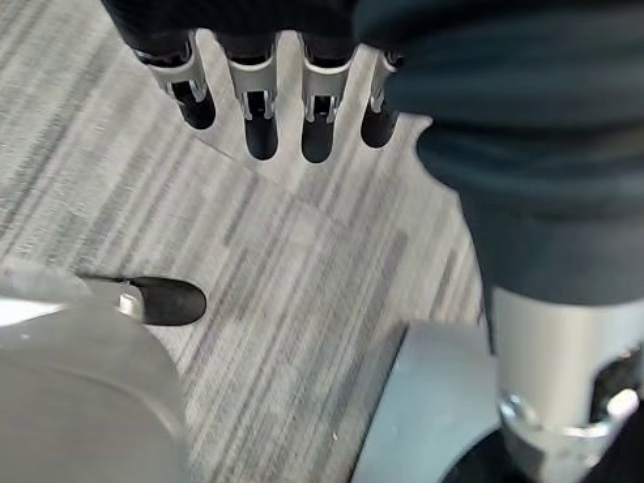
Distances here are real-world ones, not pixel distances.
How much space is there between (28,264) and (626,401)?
589mm

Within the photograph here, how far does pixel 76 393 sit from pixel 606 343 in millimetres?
212

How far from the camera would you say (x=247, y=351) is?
0.582 meters

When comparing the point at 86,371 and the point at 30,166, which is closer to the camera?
the point at 86,371

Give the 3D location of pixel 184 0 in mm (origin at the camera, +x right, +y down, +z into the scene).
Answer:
(-24, -42, 70)

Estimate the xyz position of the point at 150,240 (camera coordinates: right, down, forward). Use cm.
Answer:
(-23.3, -0.1, 54.3)

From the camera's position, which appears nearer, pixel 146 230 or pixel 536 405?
pixel 536 405

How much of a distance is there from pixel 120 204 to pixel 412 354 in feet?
1.562

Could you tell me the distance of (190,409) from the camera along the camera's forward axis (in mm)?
546

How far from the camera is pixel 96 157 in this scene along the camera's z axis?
526 mm

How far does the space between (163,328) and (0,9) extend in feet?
1.502

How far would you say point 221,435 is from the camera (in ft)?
1.835

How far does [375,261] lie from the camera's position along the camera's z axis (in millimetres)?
675

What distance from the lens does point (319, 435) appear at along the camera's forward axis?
2.010 feet

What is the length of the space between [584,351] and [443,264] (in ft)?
2.244

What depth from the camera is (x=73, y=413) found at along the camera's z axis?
0.179 m

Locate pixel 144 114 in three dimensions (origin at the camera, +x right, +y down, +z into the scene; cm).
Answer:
(-24.6, -17.6, 55.3)

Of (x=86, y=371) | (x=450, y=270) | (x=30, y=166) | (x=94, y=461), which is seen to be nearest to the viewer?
(x=94, y=461)

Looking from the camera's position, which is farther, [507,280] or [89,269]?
[89,269]

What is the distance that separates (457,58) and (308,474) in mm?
661

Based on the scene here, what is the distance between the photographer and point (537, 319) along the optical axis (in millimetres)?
65

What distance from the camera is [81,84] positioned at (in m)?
0.525

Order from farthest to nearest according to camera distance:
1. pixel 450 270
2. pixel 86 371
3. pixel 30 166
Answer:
pixel 450 270 > pixel 30 166 > pixel 86 371
